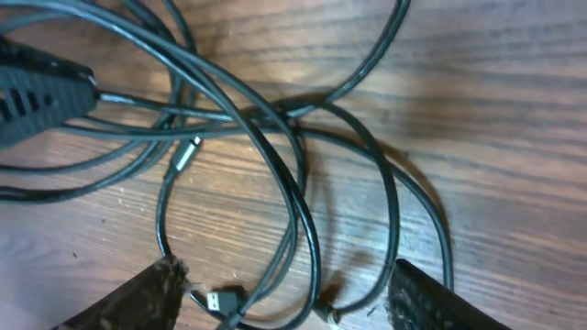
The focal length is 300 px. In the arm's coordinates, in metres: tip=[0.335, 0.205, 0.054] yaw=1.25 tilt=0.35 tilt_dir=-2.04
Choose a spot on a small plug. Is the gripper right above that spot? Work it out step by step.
Small plug: pixel (215, 301)
Where the gripper would land: (332, 192)
Error right in the picture ≈ -0.077 m
Error up in the picture ≈ -0.099 m
Picture right, in the arm's axes = (cos(yaw), sin(yaw)) = (cos(1.25), sin(1.25)) = (0.315, 0.949)
Picture up, in the arm's axes = (-sin(yaw), cos(yaw)) = (-0.949, 0.315)
Move = error right × picture right + error up × picture up = -0.077 × (0.315, 0.949) + (-0.099) × (-0.949, 0.315) = (0.070, -0.104) m
Target = tip + move = (0.335, 0.205) + (0.070, -0.104) = (0.405, 0.101) m
Length of the move = √(0.070² + (-0.104)²) = 0.125 m
Lined up (within 0.02 m)? 0.125 ≥ 0.02, so no
